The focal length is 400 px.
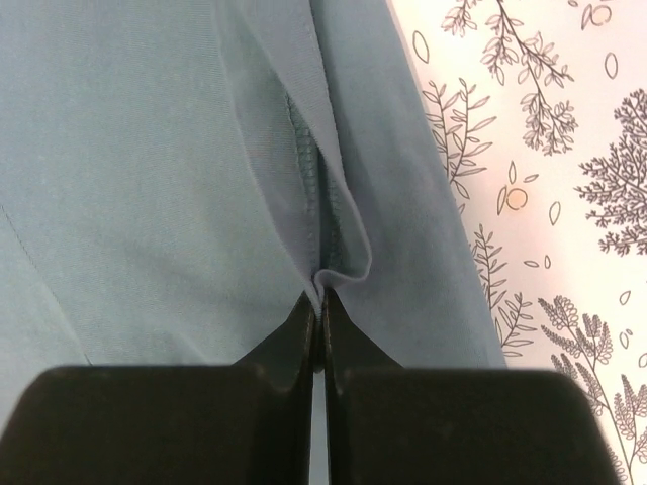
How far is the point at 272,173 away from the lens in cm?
14.2

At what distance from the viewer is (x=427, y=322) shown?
147 mm

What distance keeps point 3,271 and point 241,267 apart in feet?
0.352

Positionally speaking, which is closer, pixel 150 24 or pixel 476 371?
pixel 476 371

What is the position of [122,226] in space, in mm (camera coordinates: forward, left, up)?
(158, 80, 8)

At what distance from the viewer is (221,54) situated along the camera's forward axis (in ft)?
0.461

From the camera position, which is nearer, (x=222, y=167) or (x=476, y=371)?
(x=476, y=371)

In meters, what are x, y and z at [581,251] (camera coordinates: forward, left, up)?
(0.141, -0.093, -0.001)

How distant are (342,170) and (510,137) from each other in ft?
0.199

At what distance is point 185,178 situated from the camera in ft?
0.494

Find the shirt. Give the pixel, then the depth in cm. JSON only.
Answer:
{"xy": [152, 152], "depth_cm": 15.1}

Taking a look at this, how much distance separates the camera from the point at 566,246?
14.2 centimetres

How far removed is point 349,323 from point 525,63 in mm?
108

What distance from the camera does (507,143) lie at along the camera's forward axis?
140 mm

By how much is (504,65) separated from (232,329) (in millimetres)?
139

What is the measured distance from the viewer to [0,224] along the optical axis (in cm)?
16.7

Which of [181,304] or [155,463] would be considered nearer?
[155,463]

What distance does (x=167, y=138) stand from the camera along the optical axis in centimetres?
14.9
